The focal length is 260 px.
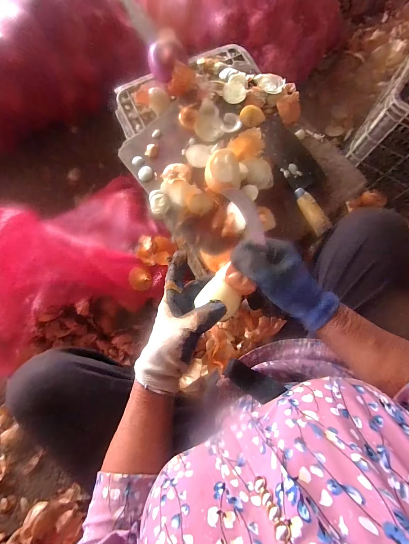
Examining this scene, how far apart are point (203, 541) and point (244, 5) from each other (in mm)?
1017

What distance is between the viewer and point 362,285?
38.6 cm

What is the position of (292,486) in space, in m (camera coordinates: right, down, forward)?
(0.061, 0.151, 0.182)

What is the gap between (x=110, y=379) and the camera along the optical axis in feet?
1.214

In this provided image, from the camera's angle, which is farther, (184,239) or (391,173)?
(391,173)

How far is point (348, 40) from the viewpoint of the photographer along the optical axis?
0.786m

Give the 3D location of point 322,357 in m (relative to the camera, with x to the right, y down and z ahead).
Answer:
(0.180, 0.131, 0.395)

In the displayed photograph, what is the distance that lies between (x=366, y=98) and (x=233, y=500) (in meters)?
1.049

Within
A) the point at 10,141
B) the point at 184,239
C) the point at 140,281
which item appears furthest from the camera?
the point at 10,141

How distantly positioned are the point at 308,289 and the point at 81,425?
0.332 m

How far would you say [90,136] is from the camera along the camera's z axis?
870mm

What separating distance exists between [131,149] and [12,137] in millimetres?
533

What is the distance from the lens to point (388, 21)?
733 mm

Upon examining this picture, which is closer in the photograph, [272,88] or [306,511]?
[306,511]

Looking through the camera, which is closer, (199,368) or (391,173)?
(199,368)

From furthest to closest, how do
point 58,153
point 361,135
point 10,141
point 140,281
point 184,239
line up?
1. point 58,153
2. point 10,141
3. point 361,135
4. point 140,281
5. point 184,239

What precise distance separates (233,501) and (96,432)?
225 millimetres

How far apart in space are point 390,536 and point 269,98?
632 millimetres

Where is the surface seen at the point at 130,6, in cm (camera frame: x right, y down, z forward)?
(-28.1, -101.0, 98.2)

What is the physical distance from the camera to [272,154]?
49.1 cm

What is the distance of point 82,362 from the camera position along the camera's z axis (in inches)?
13.98

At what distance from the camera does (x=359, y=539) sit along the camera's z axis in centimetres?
15.1

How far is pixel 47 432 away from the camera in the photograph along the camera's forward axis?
1.021ft
